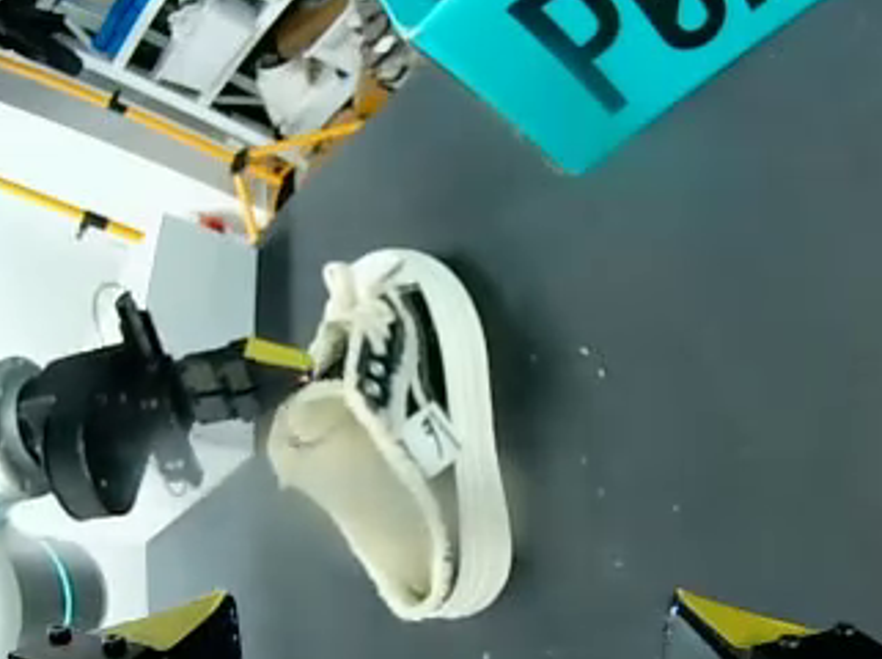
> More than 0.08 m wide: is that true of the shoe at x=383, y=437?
yes
